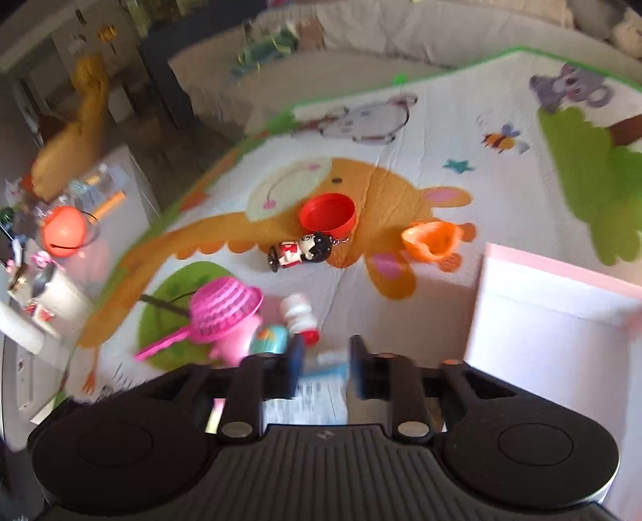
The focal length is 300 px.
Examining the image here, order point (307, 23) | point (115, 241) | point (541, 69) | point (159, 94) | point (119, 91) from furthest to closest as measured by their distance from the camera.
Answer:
point (119, 91) > point (159, 94) > point (307, 23) > point (115, 241) > point (541, 69)

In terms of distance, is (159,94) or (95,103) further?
(159,94)

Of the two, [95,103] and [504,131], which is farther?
[95,103]

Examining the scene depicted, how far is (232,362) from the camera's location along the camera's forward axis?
0.23 meters

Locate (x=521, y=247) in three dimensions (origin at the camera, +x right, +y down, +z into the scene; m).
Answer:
(0.213, -0.025, 0.275)

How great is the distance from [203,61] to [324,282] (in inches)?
77.97

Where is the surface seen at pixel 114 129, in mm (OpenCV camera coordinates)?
(-2776, -1856, 2899)

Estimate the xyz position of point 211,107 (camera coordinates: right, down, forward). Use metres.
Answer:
(-0.598, -0.857, 1.324)

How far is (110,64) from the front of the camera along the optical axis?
7.921ft

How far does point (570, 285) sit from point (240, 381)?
0.25m

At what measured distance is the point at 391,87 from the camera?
0.59 m

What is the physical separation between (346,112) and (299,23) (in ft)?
3.43

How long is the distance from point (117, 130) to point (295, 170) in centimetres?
382.8

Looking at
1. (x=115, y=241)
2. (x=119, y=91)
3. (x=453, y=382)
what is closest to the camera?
(x=453, y=382)

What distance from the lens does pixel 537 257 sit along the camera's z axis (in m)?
0.20

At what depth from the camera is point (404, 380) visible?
7.9 cm

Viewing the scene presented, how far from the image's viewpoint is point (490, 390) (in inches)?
2.80

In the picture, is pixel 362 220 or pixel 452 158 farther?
pixel 452 158

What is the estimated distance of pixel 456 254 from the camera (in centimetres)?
28.4

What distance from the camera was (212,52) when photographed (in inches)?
58.26

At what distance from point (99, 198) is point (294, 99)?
75.4cm

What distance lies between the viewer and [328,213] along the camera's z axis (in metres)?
0.35

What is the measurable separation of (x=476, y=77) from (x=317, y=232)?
0.49m
